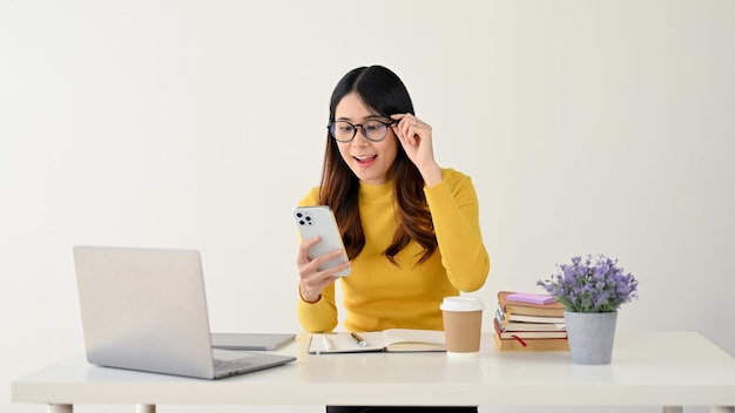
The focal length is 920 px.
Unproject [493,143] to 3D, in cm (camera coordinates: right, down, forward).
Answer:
(52, -26, 378)

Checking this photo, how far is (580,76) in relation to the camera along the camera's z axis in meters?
3.75

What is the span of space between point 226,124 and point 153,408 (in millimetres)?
1890

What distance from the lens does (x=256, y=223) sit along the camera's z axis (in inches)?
153

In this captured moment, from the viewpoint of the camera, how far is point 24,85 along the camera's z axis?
157 inches

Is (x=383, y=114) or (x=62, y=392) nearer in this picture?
(x=62, y=392)

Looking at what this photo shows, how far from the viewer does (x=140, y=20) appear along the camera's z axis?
12.9ft

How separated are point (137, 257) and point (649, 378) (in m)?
0.96

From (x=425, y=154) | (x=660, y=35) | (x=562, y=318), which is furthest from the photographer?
(x=660, y=35)

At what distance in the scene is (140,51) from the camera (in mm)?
3926

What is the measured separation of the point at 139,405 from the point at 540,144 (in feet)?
7.11

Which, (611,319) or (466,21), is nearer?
(611,319)

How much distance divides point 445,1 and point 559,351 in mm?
2177

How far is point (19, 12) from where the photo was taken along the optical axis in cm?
397

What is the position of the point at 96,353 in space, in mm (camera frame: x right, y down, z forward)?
(-531, 289, 1811)

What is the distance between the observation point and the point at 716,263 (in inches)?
147

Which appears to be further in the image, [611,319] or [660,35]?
[660,35]

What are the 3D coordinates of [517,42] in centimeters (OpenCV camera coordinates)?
(61, -67, 376)

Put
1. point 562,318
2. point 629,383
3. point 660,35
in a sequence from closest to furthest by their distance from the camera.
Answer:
1. point 629,383
2. point 562,318
3. point 660,35

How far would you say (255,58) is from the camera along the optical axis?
3875 millimetres

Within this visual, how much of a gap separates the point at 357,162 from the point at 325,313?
16.4 inches

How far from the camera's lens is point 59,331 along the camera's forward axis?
157 inches

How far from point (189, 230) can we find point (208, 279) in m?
0.22
